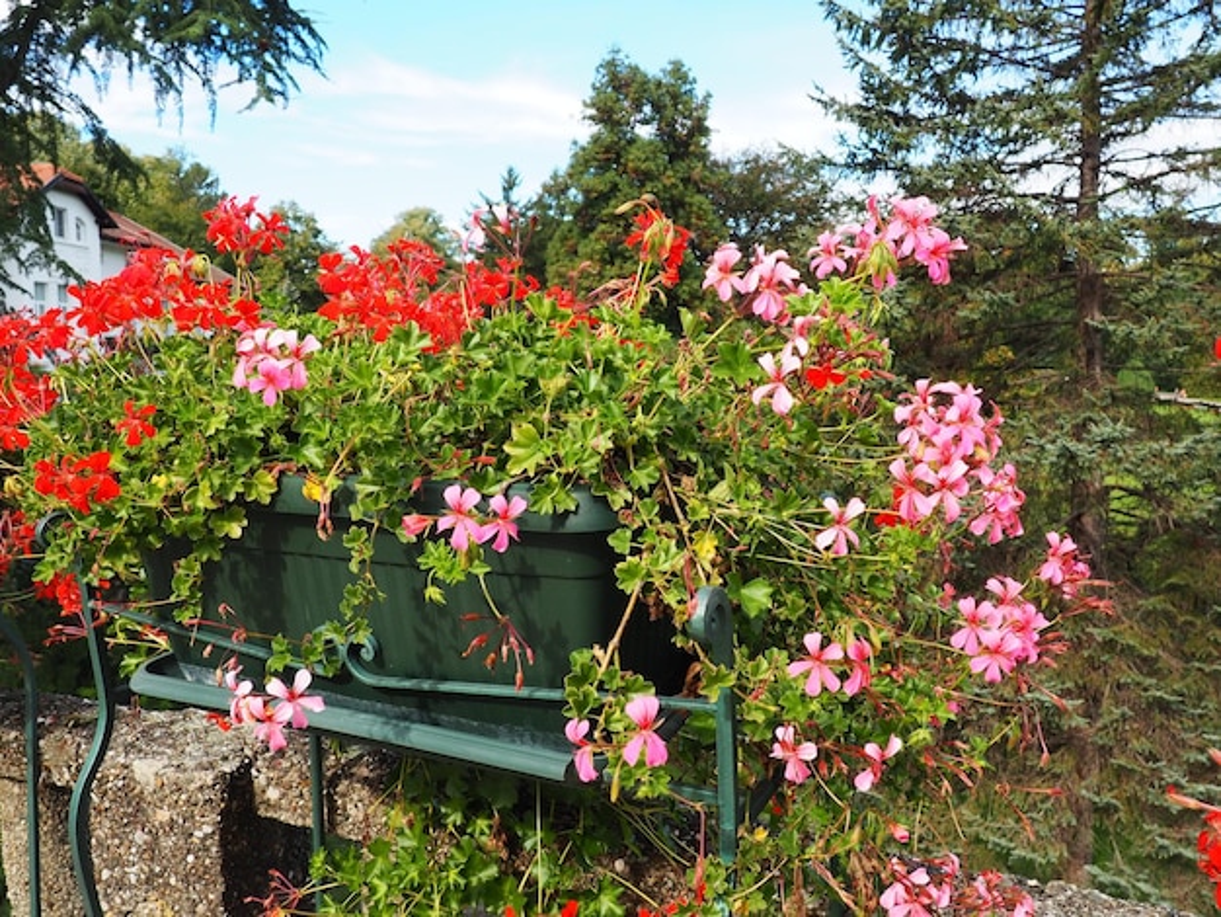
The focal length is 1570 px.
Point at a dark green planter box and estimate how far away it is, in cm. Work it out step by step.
Location: (414, 627)
Edge pixels: (153, 580), (671, 627)
Size in pixels = √((671 − 153)² + (627 − 580)²) = 520 px
Physical size ≈ 46.6 cm
Distance from the camera = focal length × physical size ÷ size in pixels = 1570 × 46.6 ÷ 520 = 140.7 cm
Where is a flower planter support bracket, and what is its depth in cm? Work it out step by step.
Location: (474, 734)
Edge pixels: (135, 687), (732, 734)
Size in pixels = √((732 − 135)² + (734 − 687)²) = 599 px
Physical size ≈ 52.3 cm
Distance from the camera = focal length × physical size ÷ size in pixels = 1570 × 52.3 ÷ 599 = 137.1 cm
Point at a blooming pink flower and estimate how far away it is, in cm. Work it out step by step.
Location: (272, 361)
Edge pixels: (233, 379), (316, 340)
Size in pixels = √((316 − 233)² + (379 − 340)²) = 92 px
Physical size ≈ 8.2 cm
Distance from the camera = focal length × physical size ÷ size in pixels = 1570 × 8.2 ÷ 92 = 139.9 cm
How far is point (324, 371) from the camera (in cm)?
145.5
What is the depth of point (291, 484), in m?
1.438
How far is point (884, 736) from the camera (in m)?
1.430
